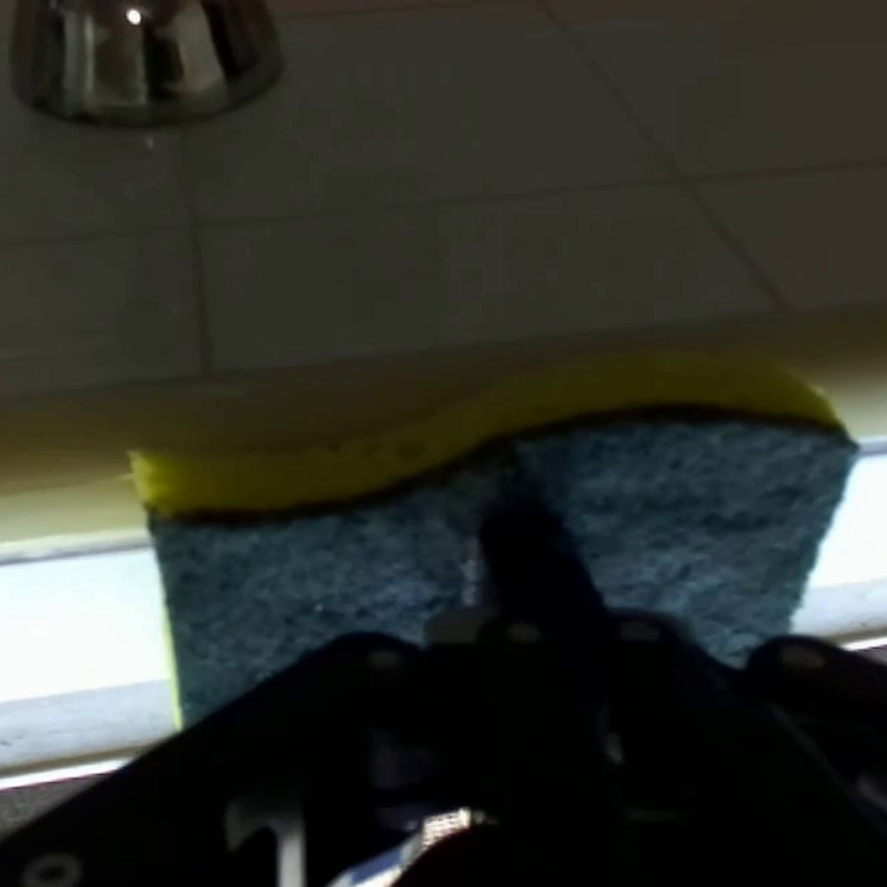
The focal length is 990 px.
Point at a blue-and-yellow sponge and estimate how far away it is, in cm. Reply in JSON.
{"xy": [676, 520], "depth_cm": 16.4}
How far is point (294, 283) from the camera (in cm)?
19.3
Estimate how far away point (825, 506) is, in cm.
16.3
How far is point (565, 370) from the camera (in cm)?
15.8
